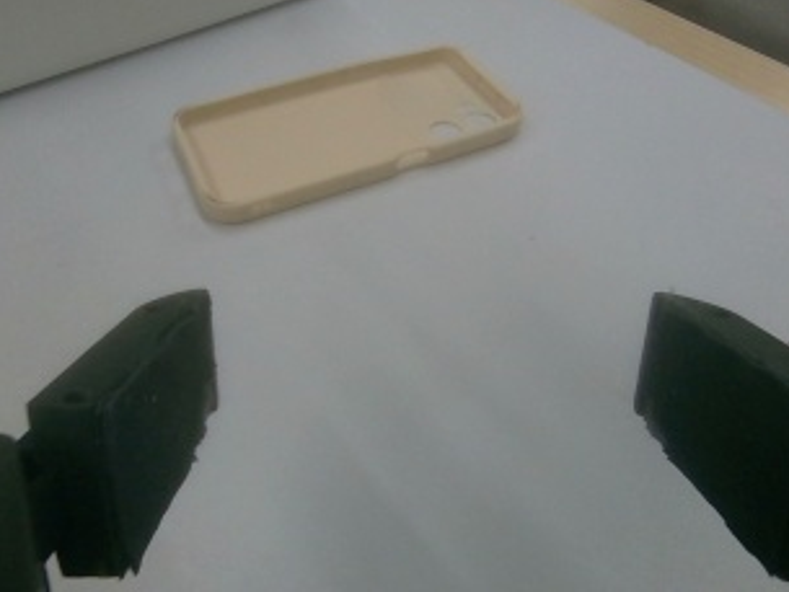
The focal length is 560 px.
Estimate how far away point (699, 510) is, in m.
0.177
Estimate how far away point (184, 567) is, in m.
0.163
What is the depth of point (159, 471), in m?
0.076
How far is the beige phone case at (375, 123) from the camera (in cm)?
29.2
